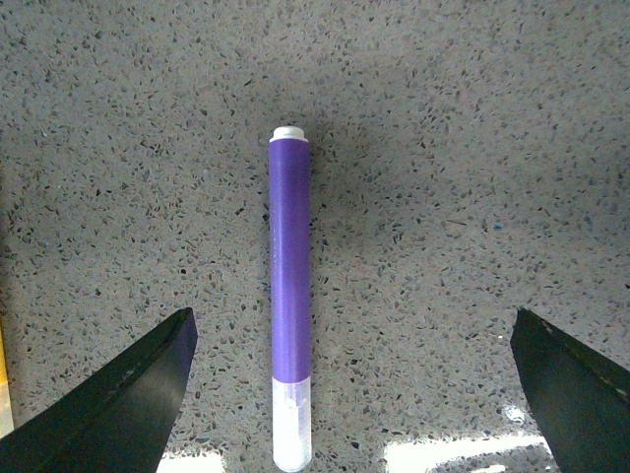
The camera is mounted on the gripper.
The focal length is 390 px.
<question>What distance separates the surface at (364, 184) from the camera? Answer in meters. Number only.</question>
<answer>0.162</answer>
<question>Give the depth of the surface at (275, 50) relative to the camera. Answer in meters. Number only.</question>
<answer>0.160</answer>
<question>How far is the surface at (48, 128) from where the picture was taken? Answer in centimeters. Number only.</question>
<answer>16.0</answer>
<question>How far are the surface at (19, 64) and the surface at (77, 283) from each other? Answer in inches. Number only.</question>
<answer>3.7</answer>
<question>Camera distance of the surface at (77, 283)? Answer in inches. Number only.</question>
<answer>6.3</answer>
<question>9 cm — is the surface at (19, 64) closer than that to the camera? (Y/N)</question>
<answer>N.</answer>
